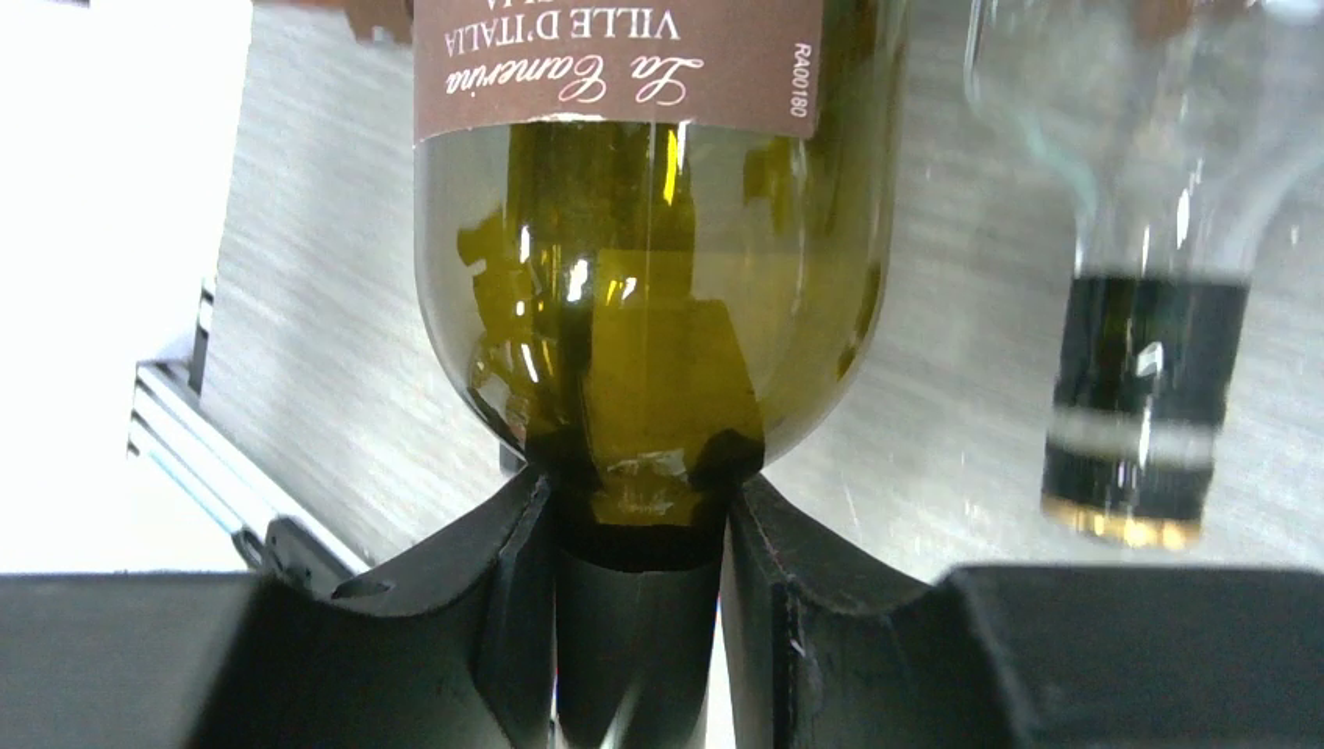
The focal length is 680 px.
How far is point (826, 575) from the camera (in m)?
0.079
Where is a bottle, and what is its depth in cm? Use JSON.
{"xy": [654, 147], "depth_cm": 8.1}
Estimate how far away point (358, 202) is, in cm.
38.0
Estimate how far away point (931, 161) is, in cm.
22.4
